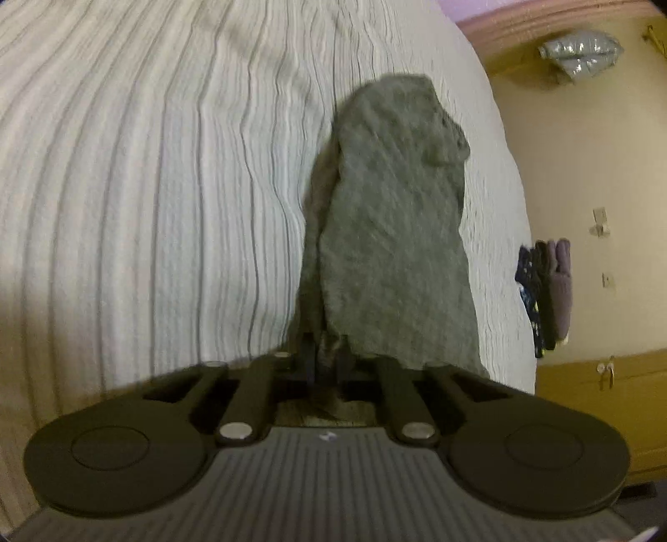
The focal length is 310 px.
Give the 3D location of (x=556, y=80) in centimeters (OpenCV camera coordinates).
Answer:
(139.3, -121.3, 123.7)

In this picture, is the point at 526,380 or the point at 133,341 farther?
the point at 526,380

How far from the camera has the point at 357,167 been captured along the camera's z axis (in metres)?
0.20

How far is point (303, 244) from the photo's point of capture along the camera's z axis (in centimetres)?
16.9

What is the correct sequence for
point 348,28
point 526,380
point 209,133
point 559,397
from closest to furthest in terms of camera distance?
point 209,133 < point 348,28 < point 526,380 < point 559,397

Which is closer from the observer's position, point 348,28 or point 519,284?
point 348,28

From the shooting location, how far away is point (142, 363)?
0.312ft

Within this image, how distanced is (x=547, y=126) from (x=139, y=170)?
2.28 metres

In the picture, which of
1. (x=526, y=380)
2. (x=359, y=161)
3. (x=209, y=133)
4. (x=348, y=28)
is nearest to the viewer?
(x=209, y=133)

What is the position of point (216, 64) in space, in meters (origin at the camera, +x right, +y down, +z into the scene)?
(-0.065, -0.119, 0.135)

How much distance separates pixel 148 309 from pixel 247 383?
0.168 feet

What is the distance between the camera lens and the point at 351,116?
20.3cm

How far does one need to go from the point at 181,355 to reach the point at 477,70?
51.10 inches

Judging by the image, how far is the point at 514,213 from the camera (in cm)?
80.4

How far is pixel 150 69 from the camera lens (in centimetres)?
10.5

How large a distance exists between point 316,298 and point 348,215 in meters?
0.06

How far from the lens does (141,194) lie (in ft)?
0.34

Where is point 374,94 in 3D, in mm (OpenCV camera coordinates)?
(36, -152, 225)

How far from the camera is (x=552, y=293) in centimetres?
71.6

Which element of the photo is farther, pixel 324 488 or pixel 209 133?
pixel 209 133

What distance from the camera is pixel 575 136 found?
1376 millimetres

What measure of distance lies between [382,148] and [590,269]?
6.373 feet

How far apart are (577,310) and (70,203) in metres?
2.13
